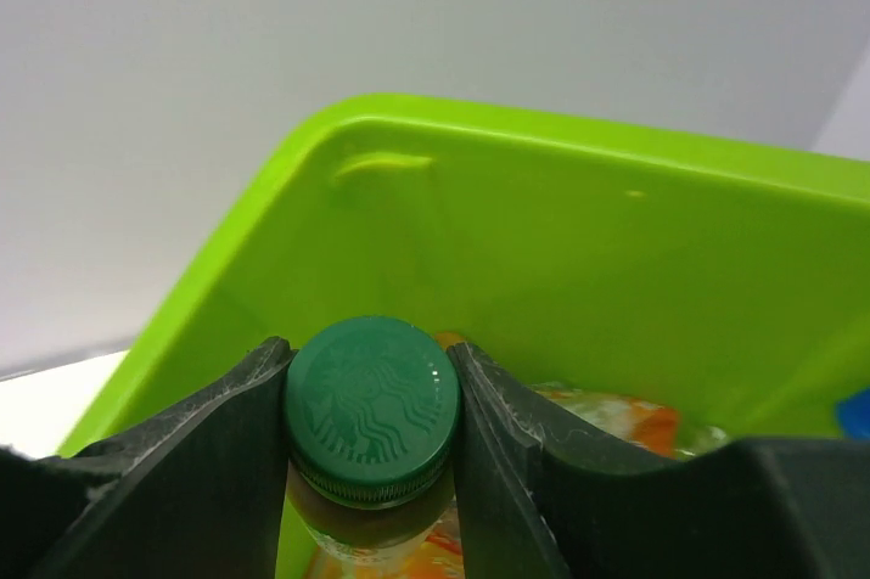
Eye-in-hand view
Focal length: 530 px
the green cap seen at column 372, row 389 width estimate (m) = 0.035
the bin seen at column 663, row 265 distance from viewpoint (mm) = 222
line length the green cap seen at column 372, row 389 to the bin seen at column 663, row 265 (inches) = 6.6
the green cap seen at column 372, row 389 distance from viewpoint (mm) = 109
